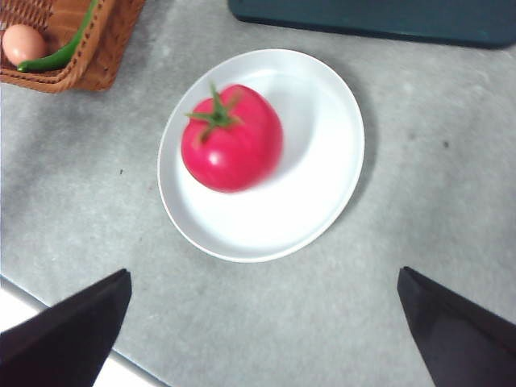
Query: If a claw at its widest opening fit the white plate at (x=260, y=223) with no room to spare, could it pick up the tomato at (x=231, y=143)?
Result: yes
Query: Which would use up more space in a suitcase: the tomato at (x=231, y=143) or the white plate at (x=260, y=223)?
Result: the white plate
